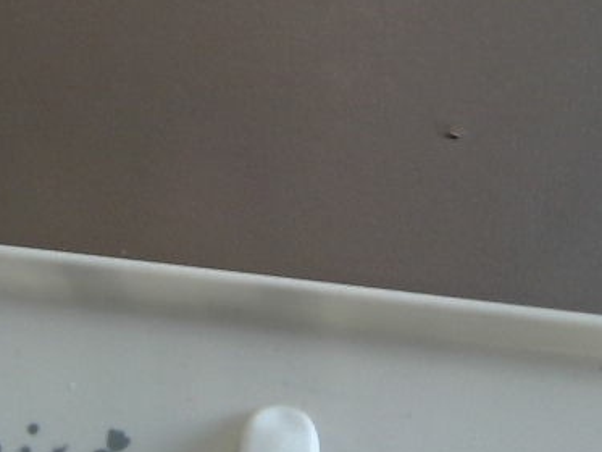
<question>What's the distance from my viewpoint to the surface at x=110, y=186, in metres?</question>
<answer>0.189</answer>
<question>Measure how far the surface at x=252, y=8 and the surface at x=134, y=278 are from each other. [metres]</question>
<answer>0.084</answer>
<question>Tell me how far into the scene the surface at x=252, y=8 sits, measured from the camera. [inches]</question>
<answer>8.1</answer>
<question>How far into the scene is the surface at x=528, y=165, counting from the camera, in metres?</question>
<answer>0.200</answer>
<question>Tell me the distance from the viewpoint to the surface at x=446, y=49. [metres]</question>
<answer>0.207</answer>
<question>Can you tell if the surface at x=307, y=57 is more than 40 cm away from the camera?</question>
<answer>no</answer>
